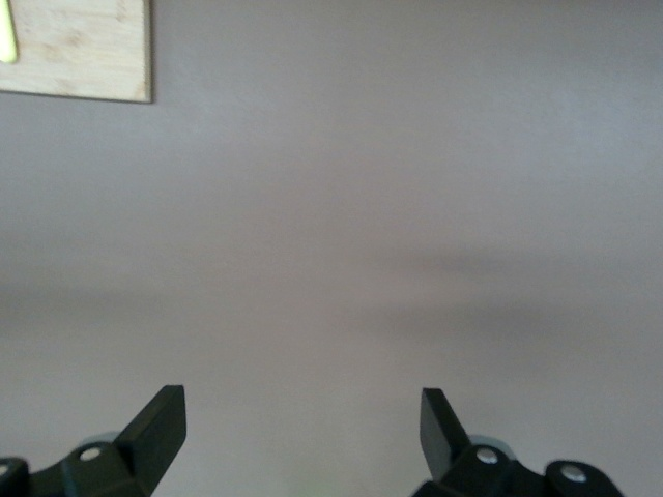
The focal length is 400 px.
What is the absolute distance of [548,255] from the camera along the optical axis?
0.56 m

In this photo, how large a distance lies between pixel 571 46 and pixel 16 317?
32.71 inches

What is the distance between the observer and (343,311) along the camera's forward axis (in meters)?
0.57

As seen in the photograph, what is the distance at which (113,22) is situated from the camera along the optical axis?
0.48 metres

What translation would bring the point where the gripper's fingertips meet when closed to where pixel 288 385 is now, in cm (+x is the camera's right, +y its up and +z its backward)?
(-5.7, -14.1, -42.8)

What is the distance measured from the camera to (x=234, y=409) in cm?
59.9

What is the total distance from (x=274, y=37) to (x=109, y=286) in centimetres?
40.0

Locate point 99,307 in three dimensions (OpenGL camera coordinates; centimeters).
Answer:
(-33.1, -8.0, -56.2)

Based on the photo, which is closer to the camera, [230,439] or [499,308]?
[499,308]

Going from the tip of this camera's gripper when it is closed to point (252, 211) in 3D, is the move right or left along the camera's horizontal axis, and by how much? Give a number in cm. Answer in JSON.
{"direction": "left", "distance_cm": 9.9}

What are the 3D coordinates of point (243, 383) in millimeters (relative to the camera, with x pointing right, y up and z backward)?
(-133, -197, -590)

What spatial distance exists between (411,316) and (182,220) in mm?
344

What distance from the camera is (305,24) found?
0.49m

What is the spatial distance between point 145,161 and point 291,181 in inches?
7.59

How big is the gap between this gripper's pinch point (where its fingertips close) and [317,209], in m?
0.39

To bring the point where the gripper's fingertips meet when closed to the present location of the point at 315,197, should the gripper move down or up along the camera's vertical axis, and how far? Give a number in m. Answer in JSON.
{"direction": "up", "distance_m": 0.130}

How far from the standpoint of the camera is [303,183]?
53.1 centimetres

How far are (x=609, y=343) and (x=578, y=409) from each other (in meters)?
0.11

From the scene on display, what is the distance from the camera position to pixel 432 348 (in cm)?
58.2

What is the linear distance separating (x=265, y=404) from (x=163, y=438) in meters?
0.50

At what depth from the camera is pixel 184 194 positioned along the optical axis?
1.744 ft

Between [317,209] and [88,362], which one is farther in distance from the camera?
[88,362]

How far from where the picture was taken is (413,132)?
519 millimetres

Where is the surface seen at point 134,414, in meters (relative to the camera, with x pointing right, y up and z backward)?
(-0.301, -0.248, -0.599)

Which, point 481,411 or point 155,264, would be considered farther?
point 481,411
